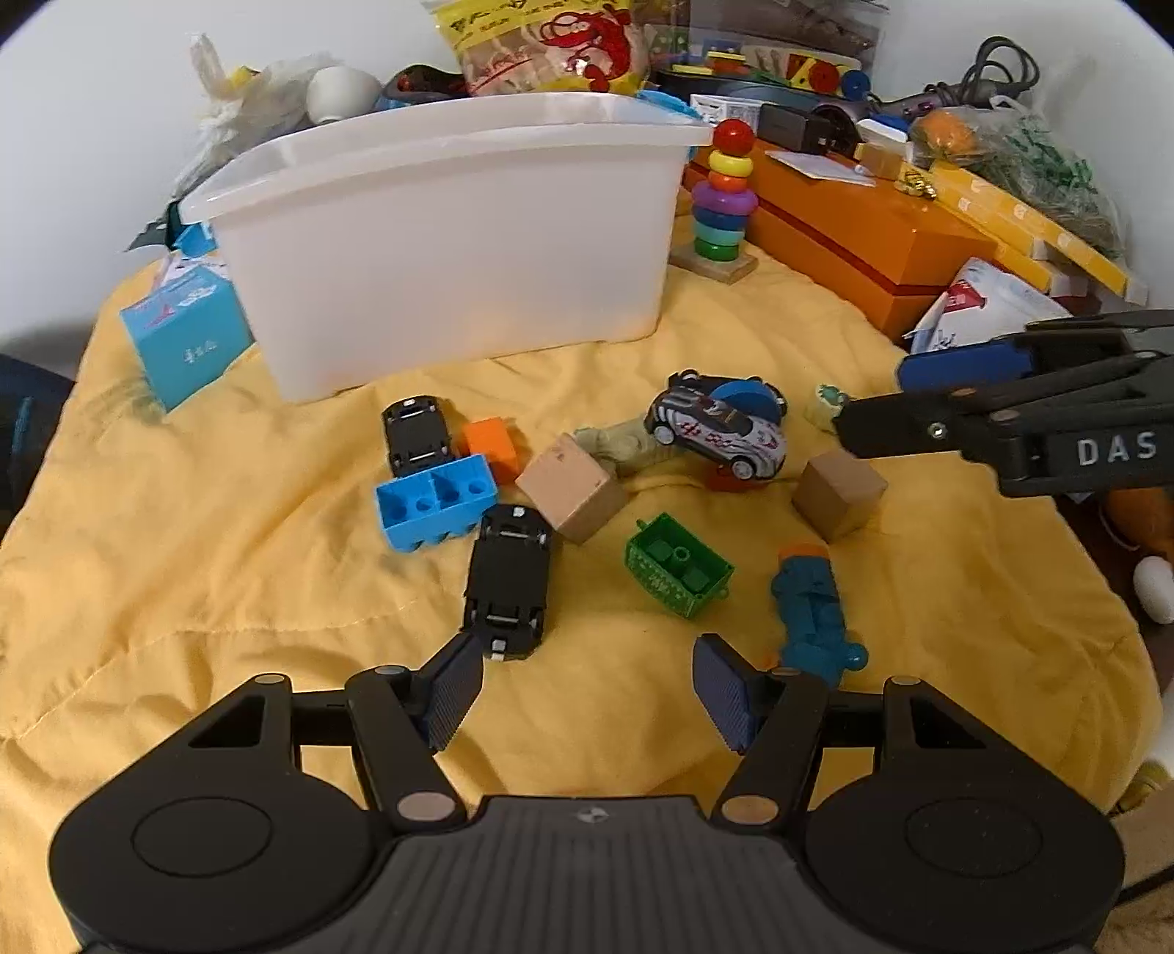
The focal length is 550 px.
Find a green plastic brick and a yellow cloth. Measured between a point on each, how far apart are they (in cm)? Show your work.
Green plastic brick: at (666, 558), depth: about 20.9 cm
Yellow cloth: at (197, 548), depth: about 21.1 cm
Difference across the image: about 21.2 cm
Depth difference = 21.1 - 20.9 = 0.2 cm
Total distance = sqrt(difference across the image^2 + depth difference^2) = sqrt(21.2^2 + 0.2^2) = 21.2 cm
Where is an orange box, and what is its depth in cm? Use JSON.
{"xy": [486, 435], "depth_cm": 25.4}
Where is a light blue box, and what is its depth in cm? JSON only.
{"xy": [189, 329], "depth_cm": 27.7}
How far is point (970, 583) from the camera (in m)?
0.215
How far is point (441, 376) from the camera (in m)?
0.291
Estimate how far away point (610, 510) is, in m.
0.228
